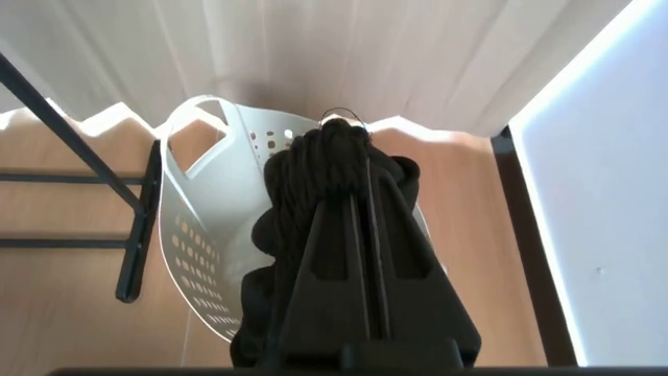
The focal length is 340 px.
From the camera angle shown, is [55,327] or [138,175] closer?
[55,327]

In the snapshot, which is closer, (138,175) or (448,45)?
(448,45)

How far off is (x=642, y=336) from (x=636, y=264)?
12.5 cm

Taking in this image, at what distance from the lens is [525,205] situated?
0.916 meters

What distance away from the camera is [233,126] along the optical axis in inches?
23.68

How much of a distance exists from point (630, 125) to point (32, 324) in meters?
1.249

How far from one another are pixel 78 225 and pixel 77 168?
0.162 metres

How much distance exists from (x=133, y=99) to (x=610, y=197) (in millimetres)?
1113

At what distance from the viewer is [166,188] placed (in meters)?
0.506

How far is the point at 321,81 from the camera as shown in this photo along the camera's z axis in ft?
2.774

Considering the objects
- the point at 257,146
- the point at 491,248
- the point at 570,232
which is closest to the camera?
the point at 257,146

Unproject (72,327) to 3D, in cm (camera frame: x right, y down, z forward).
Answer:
(-54.2, 28.8, 69.4)

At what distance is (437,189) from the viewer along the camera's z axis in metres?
0.977

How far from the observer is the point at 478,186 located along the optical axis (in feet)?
3.290

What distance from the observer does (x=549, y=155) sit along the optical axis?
0.845 metres

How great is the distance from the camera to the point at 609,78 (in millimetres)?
691

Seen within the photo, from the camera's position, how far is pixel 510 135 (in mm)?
994

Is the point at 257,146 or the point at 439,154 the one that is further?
the point at 439,154

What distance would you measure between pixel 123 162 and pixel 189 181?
1.466ft

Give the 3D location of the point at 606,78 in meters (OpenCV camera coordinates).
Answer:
(0.560, -0.225, 0.694)

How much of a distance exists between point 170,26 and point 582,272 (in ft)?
3.394

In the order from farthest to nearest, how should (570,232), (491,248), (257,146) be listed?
(491,248), (570,232), (257,146)

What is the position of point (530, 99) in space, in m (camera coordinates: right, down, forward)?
(0.516, -0.232, 0.890)
